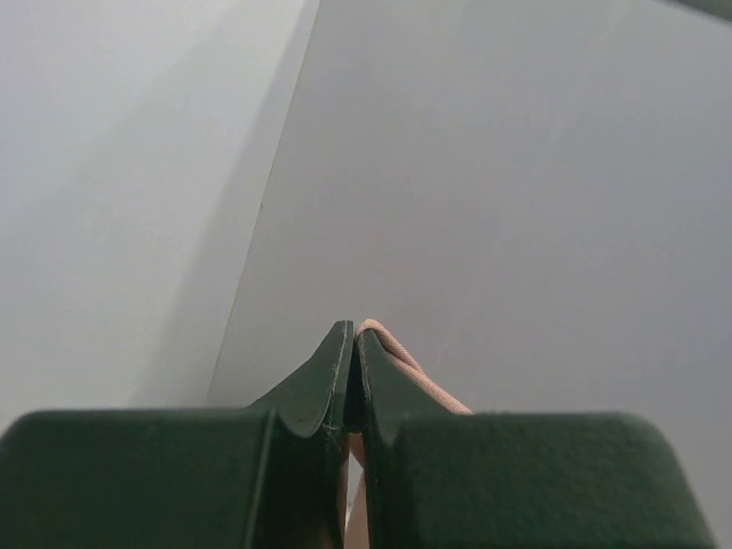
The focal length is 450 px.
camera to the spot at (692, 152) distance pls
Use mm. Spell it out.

Six hundred twenty-seven millimetres.

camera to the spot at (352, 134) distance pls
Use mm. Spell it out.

Seven hundred five millimetres.

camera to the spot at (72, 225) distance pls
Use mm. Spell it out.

Three hundred seventy-four millimetres.

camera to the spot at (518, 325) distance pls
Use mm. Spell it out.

Seven hundred forty millimetres.

